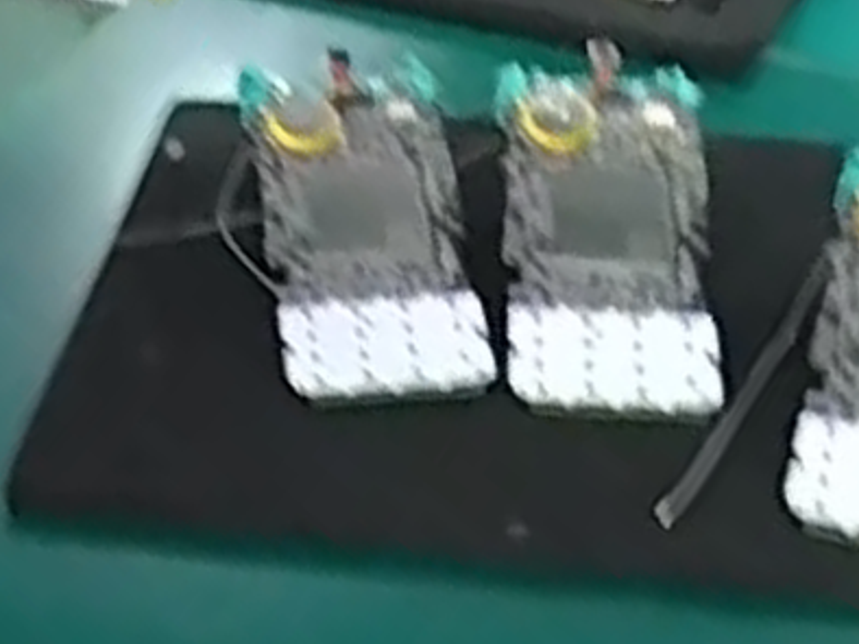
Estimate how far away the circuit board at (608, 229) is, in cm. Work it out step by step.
Endpoints: (606, 37), (620, 418)
Real size ≈ 12.9 cm
Apparent size = √((620 − 606)² + (418 − 37)²) = 381 px
Focal length ≈ 1630 px
Depth = focal length × real size ÷ apparent size = 1630 × 12.9 ÷ 381 = 55.2 cm
